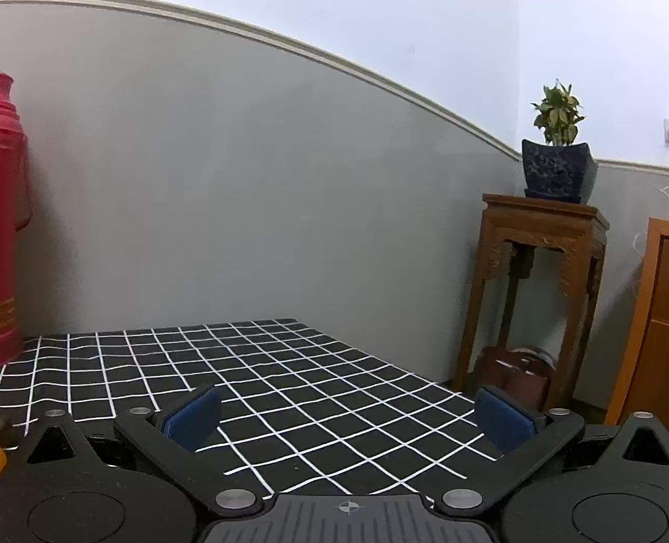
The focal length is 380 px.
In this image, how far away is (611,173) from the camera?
1005mm

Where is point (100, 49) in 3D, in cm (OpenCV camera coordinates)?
(-37.0, -35.6, 45.1)

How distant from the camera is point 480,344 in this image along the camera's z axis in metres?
1.123

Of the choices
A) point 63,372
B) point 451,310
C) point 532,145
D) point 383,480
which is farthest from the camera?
point 451,310

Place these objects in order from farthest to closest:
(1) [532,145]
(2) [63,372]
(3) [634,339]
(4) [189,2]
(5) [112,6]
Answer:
(1) [532,145]
(3) [634,339]
(4) [189,2]
(5) [112,6]
(2) [63,372]

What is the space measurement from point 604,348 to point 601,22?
47.06 inches

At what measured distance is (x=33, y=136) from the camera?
16.41 inches

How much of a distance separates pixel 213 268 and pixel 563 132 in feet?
3.181

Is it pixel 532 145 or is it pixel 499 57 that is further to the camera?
pixel 499 57

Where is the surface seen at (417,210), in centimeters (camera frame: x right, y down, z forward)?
(20.6, -15.5, 94.6)

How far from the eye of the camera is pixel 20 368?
13.26 inches

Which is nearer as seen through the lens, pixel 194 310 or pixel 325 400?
pixel 325 400

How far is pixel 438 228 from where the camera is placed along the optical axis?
101.0 cm

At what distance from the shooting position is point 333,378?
475mm

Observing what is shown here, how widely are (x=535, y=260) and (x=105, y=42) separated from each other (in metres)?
1.295

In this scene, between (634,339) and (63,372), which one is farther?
(634,339)

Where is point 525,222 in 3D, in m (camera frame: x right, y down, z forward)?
(0.474, -0.129, 0.881)

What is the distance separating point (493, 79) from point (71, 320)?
1359mm

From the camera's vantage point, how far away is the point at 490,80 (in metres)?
1.125

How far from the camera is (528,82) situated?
122.5 cm

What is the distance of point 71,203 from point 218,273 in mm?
281

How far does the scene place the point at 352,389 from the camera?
447mm

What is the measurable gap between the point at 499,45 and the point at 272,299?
3.975 ft
